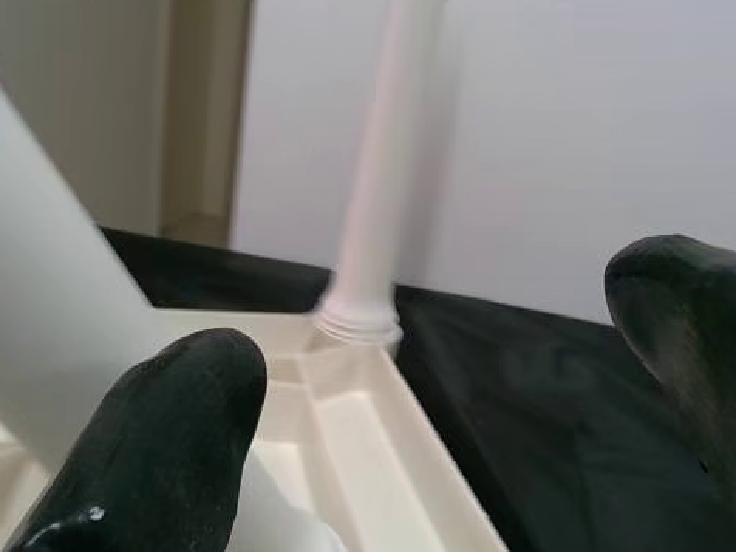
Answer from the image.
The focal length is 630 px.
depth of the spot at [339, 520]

I'd estimate 280 mm.

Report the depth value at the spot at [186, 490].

The depth is 70 mm.

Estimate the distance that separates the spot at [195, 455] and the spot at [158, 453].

The distance is about 6 mm.

